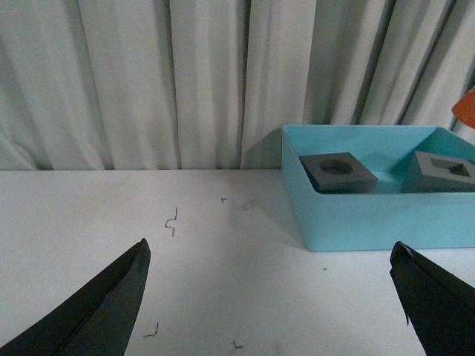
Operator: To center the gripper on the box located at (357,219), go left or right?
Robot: I'm going with right.
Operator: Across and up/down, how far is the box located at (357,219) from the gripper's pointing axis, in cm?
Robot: You'd move 14.6 cm right and 16.3 cm down.
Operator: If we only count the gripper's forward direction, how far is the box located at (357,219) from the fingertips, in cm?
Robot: I'd say 22.8 cm.
